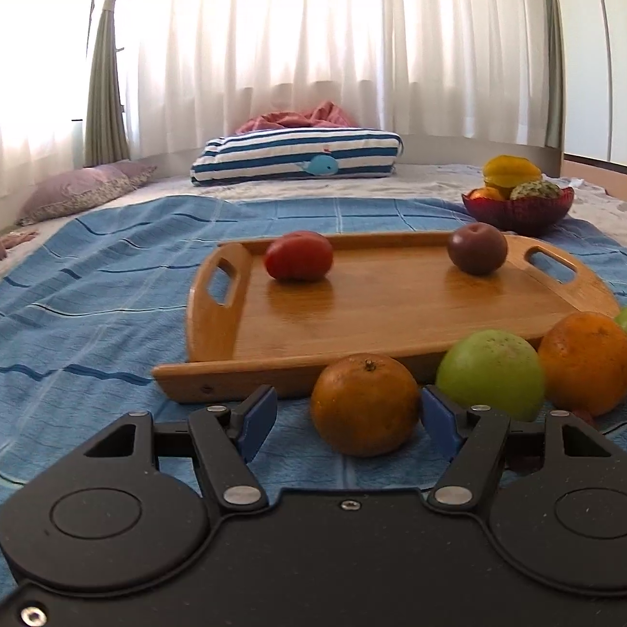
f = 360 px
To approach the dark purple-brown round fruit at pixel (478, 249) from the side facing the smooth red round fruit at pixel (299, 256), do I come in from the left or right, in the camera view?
left

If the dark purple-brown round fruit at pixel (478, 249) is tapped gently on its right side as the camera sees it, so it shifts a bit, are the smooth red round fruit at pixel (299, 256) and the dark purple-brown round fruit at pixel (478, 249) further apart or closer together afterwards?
closer together

